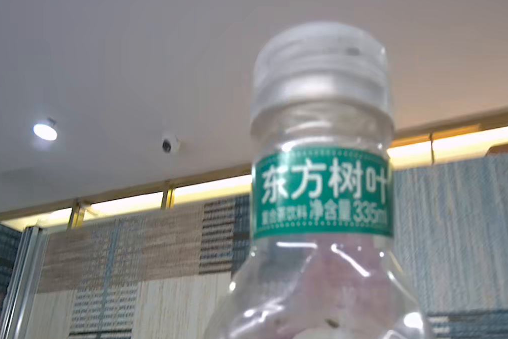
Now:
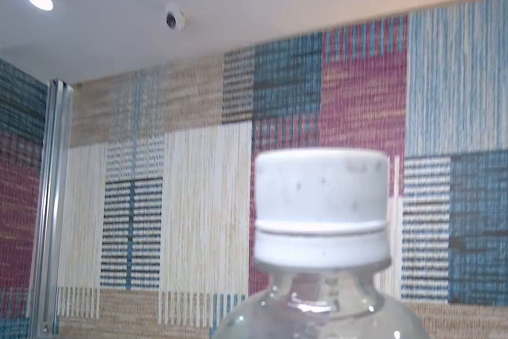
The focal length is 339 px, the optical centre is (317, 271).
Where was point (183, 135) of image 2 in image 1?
[157, 284]
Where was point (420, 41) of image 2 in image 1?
[402, 197]
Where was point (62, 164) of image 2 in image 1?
[26, 311]
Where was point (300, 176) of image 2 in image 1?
moved
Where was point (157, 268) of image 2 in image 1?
out of view
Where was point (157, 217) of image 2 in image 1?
out of view
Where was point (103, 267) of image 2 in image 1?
out of view
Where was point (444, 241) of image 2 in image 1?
out of view
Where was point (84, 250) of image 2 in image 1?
out of view
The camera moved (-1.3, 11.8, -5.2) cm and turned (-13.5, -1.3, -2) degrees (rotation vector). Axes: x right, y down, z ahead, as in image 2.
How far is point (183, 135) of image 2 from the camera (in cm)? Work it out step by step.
Same point in image 1: (157, 284)
Lens distortion: small, but non-square pixels can throw off triangulation
Estimated depth ≈ 66.5 cm
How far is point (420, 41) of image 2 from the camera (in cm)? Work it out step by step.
Same point in image 1: (402, 197)
Lens distortion: small, but non-square pixels can throw off triangulation
Estimated depth ≈ 53.2 cm
